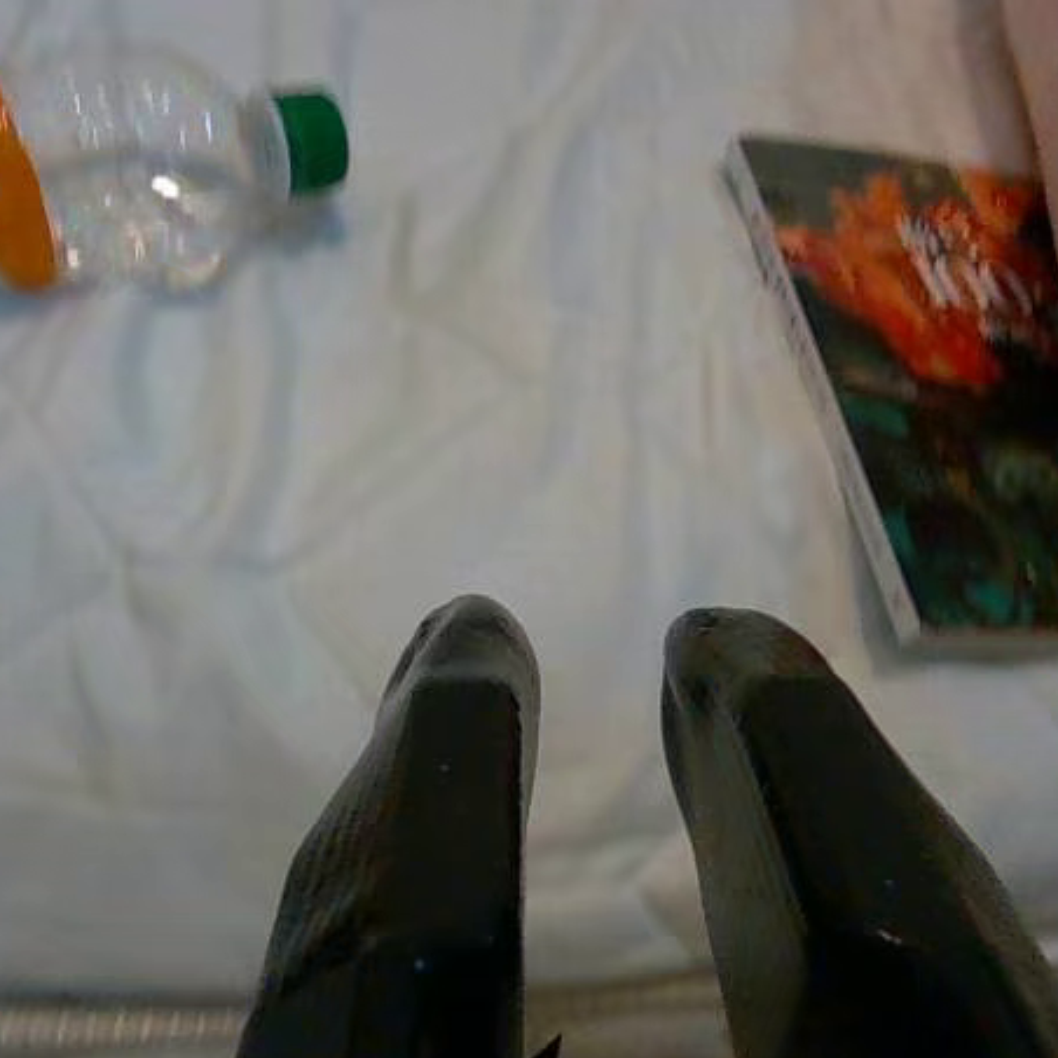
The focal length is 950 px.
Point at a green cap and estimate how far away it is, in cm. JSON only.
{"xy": [310, 115], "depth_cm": 27.2}
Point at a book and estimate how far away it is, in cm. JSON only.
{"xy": [1038, 492], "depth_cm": 28.2}
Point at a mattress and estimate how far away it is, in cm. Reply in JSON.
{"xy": [118, 544], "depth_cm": 22.3}
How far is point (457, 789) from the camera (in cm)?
6.6
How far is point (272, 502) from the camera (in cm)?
23.5
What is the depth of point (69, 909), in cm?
22.1
